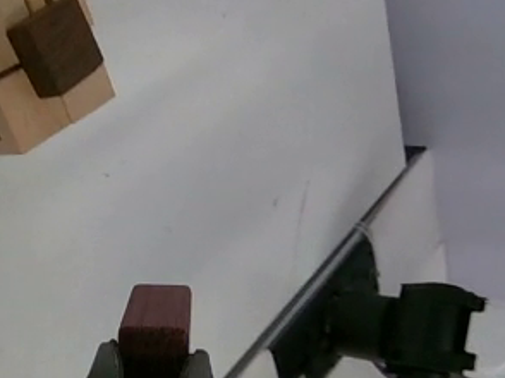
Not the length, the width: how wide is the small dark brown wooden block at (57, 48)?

3.1 cm.

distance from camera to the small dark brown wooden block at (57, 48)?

26.0 cm.

